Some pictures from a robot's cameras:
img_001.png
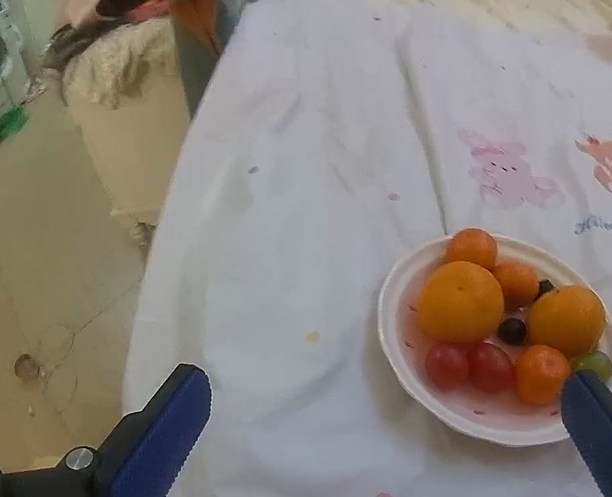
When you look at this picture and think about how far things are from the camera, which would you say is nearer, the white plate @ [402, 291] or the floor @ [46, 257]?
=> white plate
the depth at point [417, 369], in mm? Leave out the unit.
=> 270
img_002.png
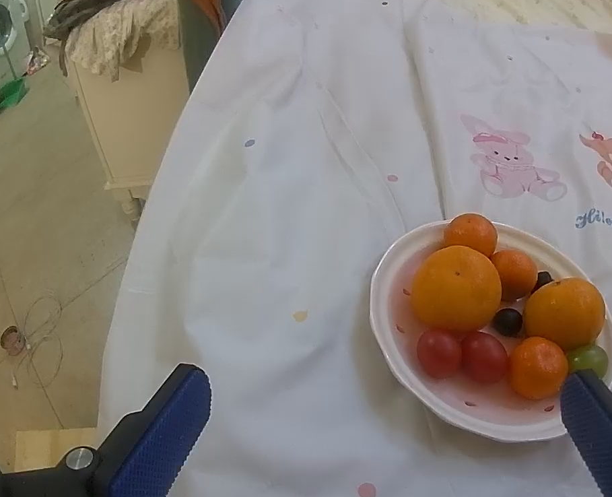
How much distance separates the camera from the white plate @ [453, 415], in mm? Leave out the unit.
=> 213
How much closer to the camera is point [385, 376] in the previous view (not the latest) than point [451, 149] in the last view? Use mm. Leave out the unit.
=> 153
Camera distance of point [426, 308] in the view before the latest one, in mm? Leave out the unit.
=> 280
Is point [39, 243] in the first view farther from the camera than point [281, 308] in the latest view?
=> yes
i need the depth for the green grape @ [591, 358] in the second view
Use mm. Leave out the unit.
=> 223
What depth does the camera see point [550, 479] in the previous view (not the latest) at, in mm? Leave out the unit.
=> 203
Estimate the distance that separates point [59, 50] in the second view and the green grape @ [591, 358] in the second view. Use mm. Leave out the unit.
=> 930
